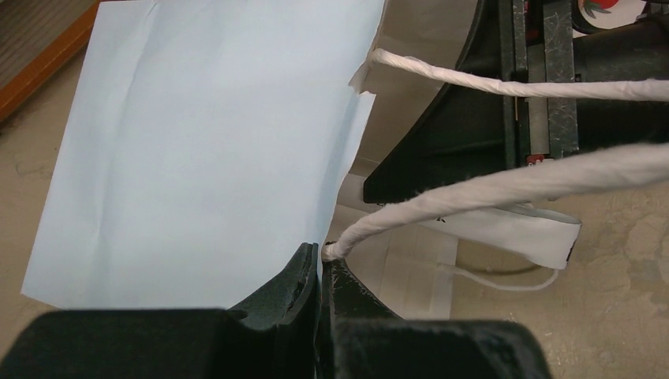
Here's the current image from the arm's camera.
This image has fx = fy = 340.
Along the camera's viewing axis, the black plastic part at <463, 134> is 16 cm out.
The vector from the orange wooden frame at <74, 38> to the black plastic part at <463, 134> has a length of 41 cm.
